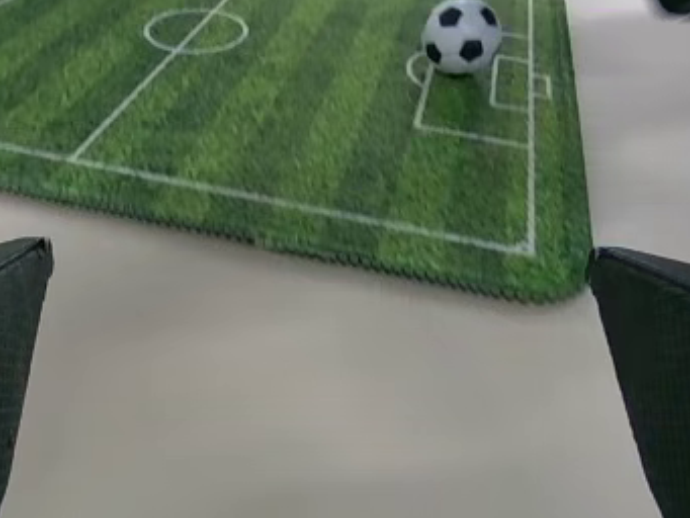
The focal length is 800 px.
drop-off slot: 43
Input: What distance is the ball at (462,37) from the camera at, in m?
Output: 0.235 metres
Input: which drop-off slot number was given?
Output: The drop-off slot given is 43.
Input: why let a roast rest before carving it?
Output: Resting lets the juices settle back into the meat, so less runs out when you cut it.
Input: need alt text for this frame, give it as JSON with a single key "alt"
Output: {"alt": "Wrist camera view of a small soccer ball on a mat printed like a football pitch, with dark gripper fingers at both sides"}
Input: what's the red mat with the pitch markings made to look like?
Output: The mat is green; it looks like a soccer field.
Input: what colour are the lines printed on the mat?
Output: The lines on the mat are white.
